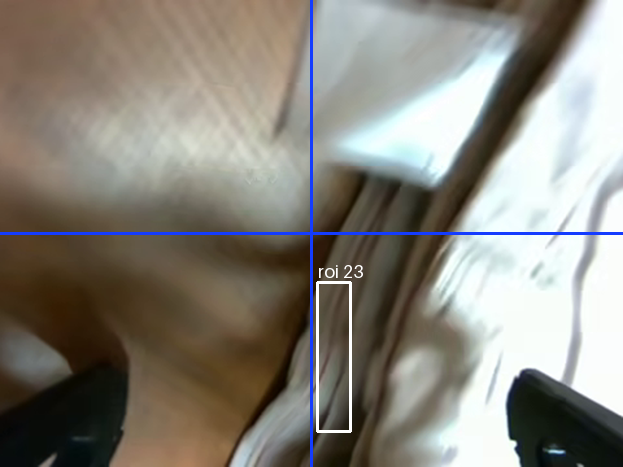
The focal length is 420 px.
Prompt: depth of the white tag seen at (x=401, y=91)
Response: Roughly 106 mm.

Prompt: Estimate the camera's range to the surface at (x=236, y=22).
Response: Roughly 89 mm.

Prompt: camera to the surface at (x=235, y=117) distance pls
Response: Roughly 95 mm.

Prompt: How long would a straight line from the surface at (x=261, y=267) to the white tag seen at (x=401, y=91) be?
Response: Roughly 57 mm.

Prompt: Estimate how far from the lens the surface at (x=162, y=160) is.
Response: Roughly 90 mm.

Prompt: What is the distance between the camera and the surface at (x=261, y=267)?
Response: Roughly 109 mm.

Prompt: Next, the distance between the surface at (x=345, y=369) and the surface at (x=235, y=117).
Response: Roughly 77 mm.

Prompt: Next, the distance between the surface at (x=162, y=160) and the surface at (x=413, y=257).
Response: Roughly 71 mm.

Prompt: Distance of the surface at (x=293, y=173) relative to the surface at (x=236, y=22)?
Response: Roughly 36 mm.

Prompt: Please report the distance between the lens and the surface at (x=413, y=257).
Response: Roughly 119 mm.

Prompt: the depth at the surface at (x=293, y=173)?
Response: Roughly 105 mm.

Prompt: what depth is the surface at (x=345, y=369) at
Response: Roughly 124 mm.

